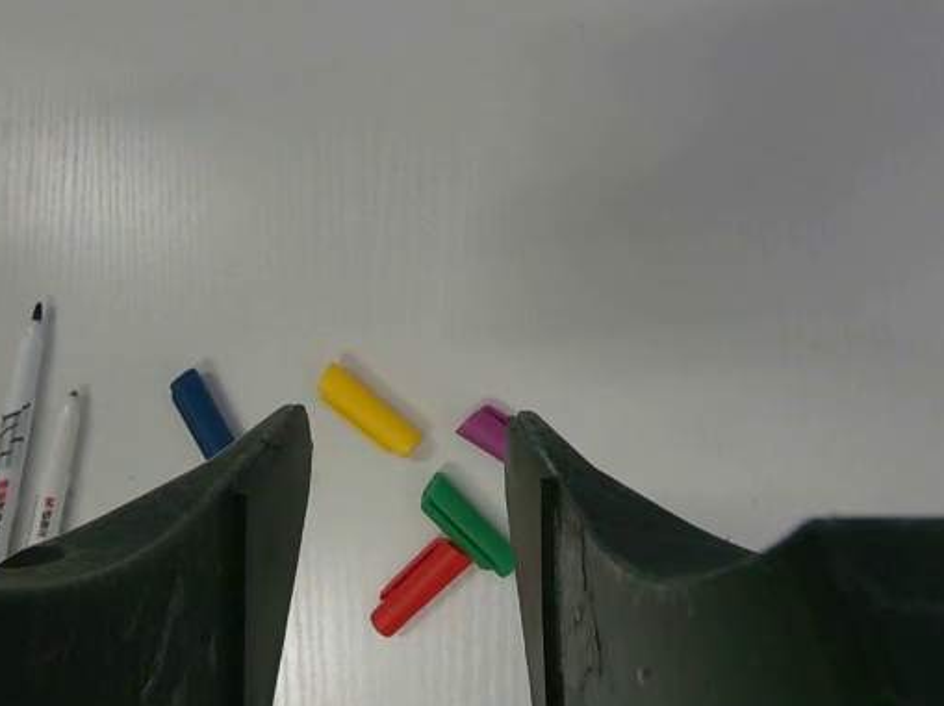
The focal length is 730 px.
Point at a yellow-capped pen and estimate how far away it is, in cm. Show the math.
Position in the image: (340, 390)
Edges: (323, 375), (413, 450)
Apparent size = √((413 − 323)² + (450 − 375)²) = 117 px
True size ≈ 4.1 cm
Distance from the camera = focal length × true size / apparent size = 730 × 4.1 / 117 = 25.6 cm
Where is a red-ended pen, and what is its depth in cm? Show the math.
Position in the image: (434, 569)
Edges: (375, 628), (456, 547)
Apparent size = √((456 − 375)² + (628 − 547)²) = 115 px
True size ≈ 4.1 cm
Distance from the camera = focal length × true size / apparent size = 730 × 4.1 / 115 = 26.0 cm
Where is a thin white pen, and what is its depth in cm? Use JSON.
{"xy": [23, 390], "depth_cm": 27.3}
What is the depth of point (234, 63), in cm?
27.3
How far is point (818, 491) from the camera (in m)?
0.25
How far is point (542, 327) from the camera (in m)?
0.26
